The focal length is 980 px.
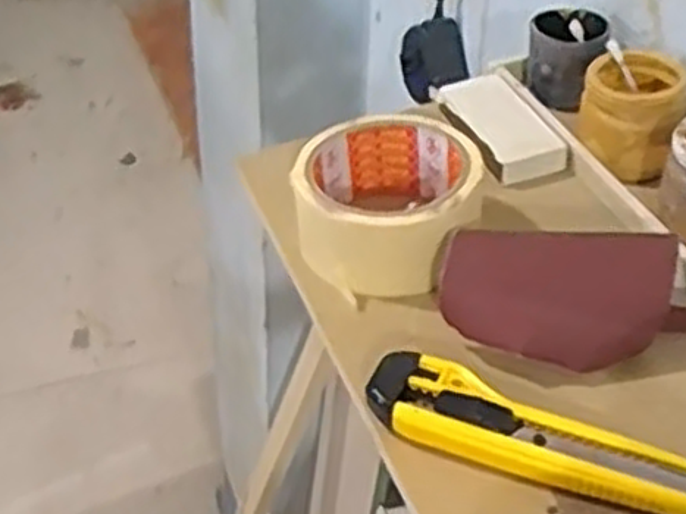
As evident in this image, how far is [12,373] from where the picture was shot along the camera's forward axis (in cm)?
218.3

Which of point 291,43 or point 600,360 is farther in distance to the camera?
point 291,43

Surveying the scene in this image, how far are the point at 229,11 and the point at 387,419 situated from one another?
2.727 feet

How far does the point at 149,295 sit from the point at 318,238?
2.04 metres

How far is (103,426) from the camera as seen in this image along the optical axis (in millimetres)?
2020

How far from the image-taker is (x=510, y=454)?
406 mm

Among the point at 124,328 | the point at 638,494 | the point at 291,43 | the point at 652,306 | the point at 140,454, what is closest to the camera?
the point at 638,494

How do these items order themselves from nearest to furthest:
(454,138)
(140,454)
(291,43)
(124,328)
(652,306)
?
(652,306), (454,138), (291,43), (140,454), (124,328)

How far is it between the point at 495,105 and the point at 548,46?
47mm

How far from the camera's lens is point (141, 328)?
2337 mm

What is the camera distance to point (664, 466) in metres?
0.40

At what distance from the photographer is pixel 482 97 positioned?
0.61 m

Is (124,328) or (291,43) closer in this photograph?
(291,43)

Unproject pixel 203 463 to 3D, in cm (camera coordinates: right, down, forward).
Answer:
(-27.8, 41.0, 195.0)

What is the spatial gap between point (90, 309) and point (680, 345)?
84.01 inches

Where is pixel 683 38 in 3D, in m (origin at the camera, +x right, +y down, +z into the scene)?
(0.195, -0.125, 0.563)

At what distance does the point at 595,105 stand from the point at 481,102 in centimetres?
8.3

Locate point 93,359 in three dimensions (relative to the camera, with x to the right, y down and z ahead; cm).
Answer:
(-57.1, 23.3, 223.3)

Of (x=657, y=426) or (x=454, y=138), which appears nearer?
(x=657, y=426)

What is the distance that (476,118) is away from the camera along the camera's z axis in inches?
23.25

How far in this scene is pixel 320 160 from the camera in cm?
51.6

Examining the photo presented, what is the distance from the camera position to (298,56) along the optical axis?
3.442 ft

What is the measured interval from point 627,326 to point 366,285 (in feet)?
0.41
